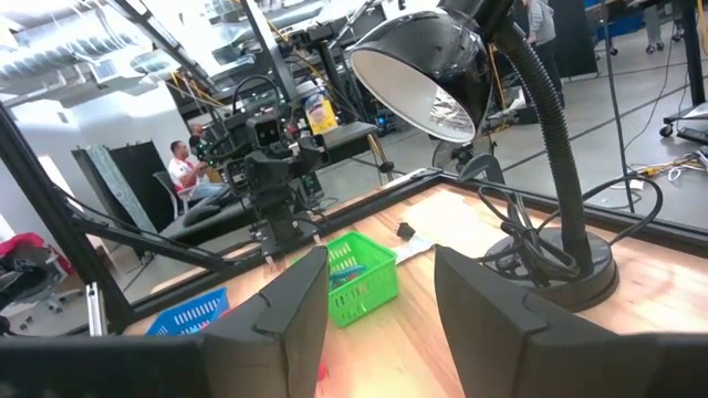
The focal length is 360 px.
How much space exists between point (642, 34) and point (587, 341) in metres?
7.157

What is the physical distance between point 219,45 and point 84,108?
220.1 centimetres

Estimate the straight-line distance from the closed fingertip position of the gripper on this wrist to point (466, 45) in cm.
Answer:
24.1

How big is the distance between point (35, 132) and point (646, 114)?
719.6 centimetres

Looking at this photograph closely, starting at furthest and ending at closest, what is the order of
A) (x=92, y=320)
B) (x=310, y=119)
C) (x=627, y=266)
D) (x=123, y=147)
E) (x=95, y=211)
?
(x=123, y=147)
(x=310, y=119)
(x=95, y=211)
(x=92, y=320)
(x=627, y=266)

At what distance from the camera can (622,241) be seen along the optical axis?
39.9cm

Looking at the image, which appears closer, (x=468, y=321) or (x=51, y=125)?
(x=468, y=321)

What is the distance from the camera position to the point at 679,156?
225.3 centimetres

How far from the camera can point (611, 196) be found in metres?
2.149

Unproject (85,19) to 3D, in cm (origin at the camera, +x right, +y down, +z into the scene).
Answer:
(-299.7, -206.0, 400.0)

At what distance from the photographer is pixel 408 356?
1.168ft

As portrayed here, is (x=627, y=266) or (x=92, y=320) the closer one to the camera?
(x=627, y=266)

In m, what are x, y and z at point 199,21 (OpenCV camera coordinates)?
(-1.991, -2.369, 4.669)

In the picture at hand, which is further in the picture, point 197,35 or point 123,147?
point 123,147

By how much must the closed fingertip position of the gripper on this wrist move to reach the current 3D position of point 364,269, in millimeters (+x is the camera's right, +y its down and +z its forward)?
(10, 83, 429)

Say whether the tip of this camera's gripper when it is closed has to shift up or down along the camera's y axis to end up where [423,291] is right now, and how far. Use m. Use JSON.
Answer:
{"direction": "down", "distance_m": 0.095}

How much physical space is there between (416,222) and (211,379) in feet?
2.104

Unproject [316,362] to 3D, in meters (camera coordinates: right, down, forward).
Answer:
(-0.008, 0.039, 0.085)

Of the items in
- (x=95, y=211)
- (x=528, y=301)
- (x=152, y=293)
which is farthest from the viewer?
(x=152, y=293)

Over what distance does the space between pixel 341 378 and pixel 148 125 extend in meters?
6.009

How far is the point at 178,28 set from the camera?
14.395ft

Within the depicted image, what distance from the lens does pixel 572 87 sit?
5267 mm

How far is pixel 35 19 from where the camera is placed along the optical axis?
3881 mm

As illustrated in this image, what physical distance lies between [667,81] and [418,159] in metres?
2.678

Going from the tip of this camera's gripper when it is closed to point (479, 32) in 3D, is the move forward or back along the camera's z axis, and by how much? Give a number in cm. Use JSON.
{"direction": "forward", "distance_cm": 18.9}

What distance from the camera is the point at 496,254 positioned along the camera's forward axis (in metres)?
0.396

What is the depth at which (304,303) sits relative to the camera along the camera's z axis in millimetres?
69
